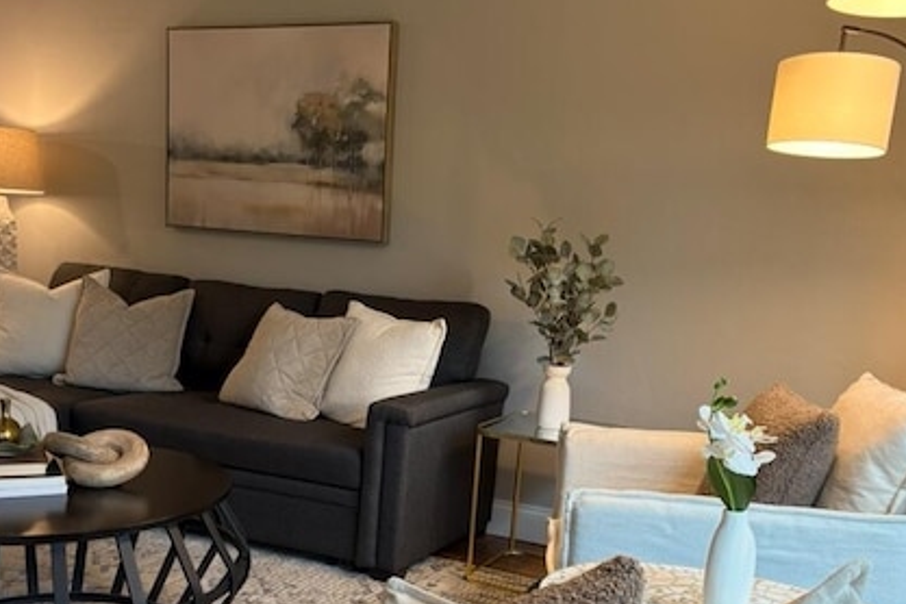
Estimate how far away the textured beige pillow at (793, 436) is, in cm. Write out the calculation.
Endpoints: (783, 385), (783, 506)
Real size ≈ 28.3 cm
Apparent size = 506 - 385 = 121 px
Focal length ≈ 1000 px
Depth = focal length * real size / apparent size = 1000 * 28.3 / 121 = 233.9 cm
